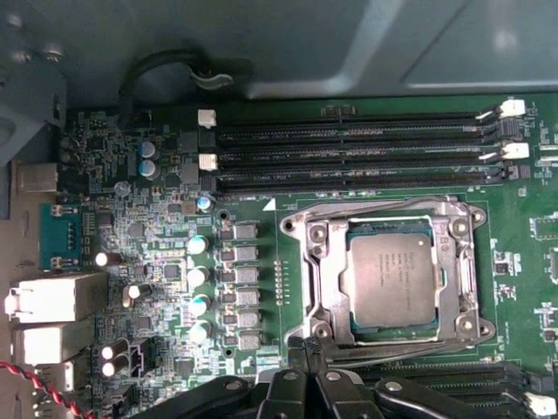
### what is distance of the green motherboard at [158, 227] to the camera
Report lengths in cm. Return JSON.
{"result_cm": 17.0}

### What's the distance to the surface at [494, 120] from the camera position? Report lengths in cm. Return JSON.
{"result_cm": 16.8}

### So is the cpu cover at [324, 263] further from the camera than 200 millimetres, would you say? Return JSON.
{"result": false}

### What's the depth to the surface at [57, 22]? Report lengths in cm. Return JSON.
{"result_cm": 10.9}

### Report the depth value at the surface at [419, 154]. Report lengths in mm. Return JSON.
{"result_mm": 172}

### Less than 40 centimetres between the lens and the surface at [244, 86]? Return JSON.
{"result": true}

